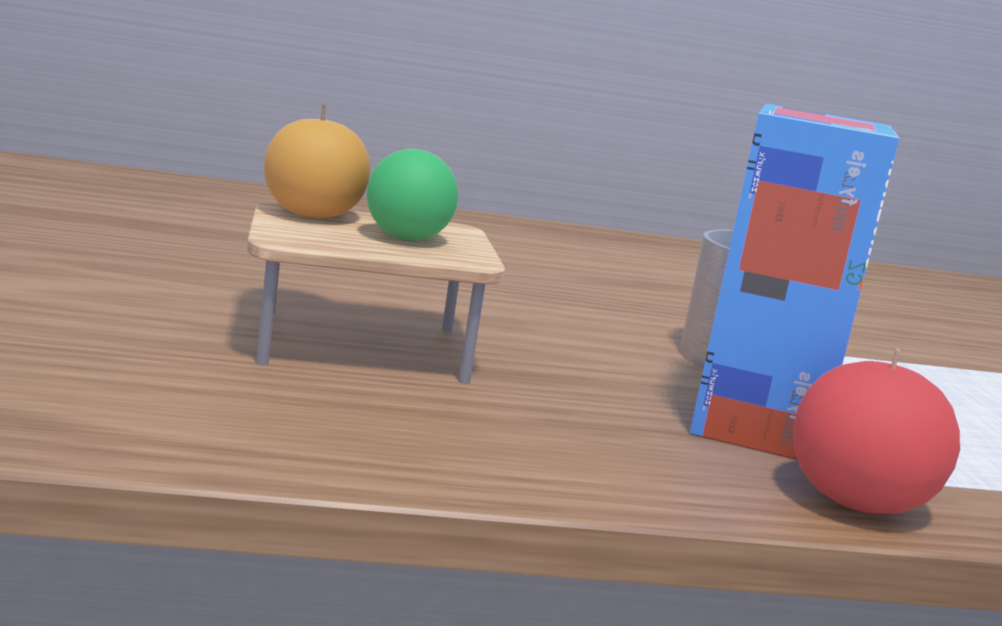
Depth to the box at [791, 271], please. I need it in mm. A rough figure will do.
Answer:
634 millimeters or so.
Depth to point [48, 26], please. I need it in mm. A rough figure will do.
Answer:
1108 millimeters or so.
Depth to the ball at [412, 195], please. I need it in mm. A rough figure will do.
Answer:
679 millimeters or so.
Depth to point [716, 541], please. I need it in mm. A rough figure will do.
Answer:
547 millimeters or so.
Depth to point [659, 307], please. I need it in mm. A rough figure will do.
Answer:
942 millimeters or so.
